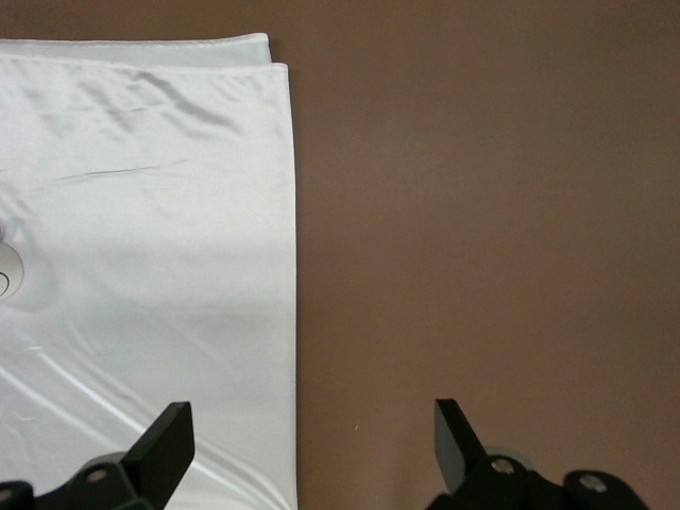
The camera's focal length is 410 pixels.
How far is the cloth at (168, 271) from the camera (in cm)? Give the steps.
Actual size ≈ 37.8 cm
Edges: (24, 271), (294, 271)
Apparent size = 294 − 24 = 270 px
Distance = focal length × actual size / apparent size = 410 × 37.8 / 270 = 57.4 cm
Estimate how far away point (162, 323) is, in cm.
59.2
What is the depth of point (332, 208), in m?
0.584
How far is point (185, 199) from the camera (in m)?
0.571
